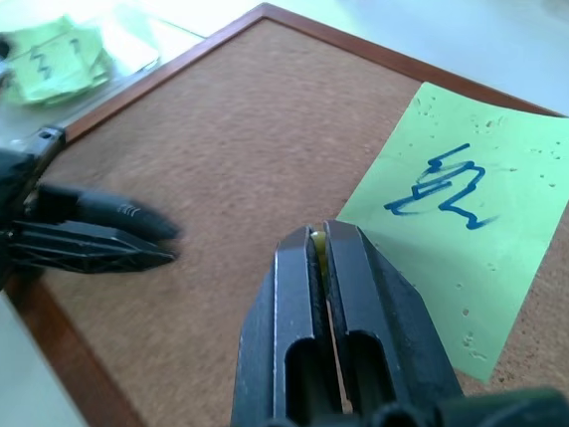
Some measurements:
(1) Would pixel [89, 197] be farther from the viewpoint than pixel [337, 50]?
1. No
2. Yes
Solution: 1
(2) What's the additional depth of pixel [140, 185] compared with pixel [534, 414]?
1. 20.2cm
2. 13.1cm
3. 8.5cm
4. 5.5cm
Solution: 1
(3) Based on this photo, what's the distance between pixel [140, 185] and pixel [57, 374]?
1. 8.2cm
2. 16.5cm
3. 5.8cm
4. 11.6cm
Solution: 4
(4) What depth does the camera see pixel [88, 326] at?
1. 153.0cm
2. 76.6cm
3. 19.2cm
4. 38.3cm
Solution: 3
